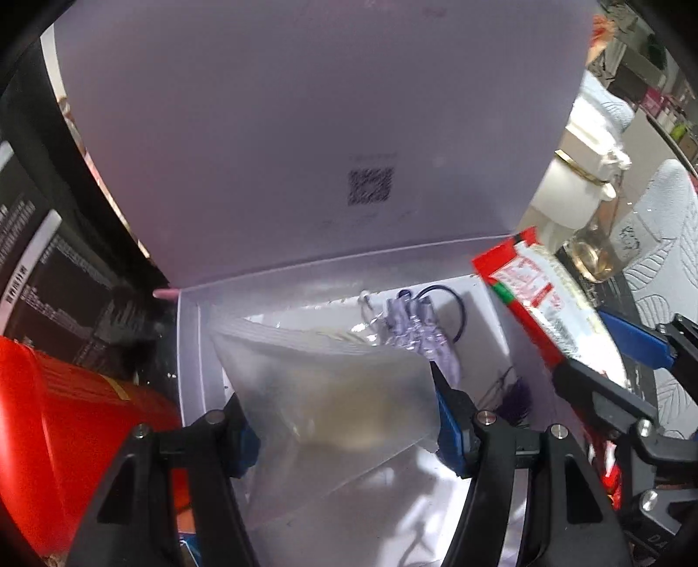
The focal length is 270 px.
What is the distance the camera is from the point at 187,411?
10.7 cm

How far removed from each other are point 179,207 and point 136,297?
91 millimetres

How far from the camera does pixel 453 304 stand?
0.190m

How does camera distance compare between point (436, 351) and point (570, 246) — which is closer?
point (436, 351)

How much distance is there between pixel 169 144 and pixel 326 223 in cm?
7.7

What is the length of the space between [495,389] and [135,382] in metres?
0.271

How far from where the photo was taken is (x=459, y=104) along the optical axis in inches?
3.01

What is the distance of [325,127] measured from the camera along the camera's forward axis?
0.261ft

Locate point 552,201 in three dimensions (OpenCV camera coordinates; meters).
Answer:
(0.137, -0.063, 0.132)

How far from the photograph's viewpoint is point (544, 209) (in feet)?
0.461

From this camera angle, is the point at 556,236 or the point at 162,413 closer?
the point at 162,413

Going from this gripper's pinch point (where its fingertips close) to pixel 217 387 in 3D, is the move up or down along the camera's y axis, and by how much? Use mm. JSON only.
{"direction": "down", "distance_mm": 24}

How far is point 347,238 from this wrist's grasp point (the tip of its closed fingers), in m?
0.063

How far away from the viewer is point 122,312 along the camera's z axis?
0.408 ft

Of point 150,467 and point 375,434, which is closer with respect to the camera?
point 150,467

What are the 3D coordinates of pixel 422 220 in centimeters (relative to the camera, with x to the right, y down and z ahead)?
(3.9, -3.9, 13.1)

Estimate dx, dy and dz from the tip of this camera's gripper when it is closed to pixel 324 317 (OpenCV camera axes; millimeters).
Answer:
(-16, -20, 50)

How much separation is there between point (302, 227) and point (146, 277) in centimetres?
11.6

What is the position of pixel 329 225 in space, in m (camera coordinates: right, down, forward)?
(-0.008, -0.032, 0.121)

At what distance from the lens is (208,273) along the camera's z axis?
127 millimetres

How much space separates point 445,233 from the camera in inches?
5.68

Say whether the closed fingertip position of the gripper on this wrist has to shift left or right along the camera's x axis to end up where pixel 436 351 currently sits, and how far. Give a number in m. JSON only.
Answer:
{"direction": "right", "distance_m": 0.047}

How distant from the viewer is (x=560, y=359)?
0.077 m

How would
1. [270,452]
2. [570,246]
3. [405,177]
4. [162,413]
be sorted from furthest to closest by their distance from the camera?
[570,246] → [162,413] → [405,177] → [270,452]

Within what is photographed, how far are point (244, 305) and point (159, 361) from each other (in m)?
0.090

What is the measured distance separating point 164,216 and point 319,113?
0.075 m

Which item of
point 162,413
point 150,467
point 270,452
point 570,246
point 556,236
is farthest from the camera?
point 570,246
